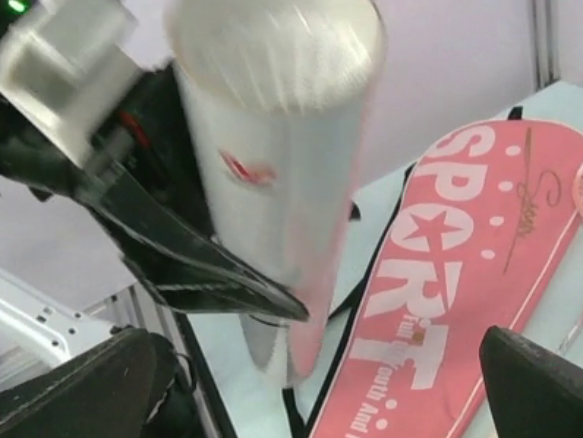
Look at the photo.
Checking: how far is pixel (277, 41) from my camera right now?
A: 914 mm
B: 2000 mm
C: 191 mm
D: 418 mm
C: 191 mm
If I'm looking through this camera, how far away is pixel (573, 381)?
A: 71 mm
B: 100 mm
B: 100 mm
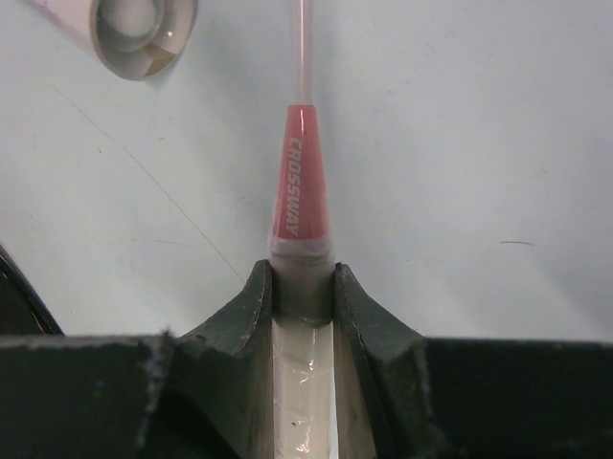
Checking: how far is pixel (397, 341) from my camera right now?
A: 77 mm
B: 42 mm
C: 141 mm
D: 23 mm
A: 77 mm
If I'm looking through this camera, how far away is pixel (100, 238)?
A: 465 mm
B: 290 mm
B: 290 mm
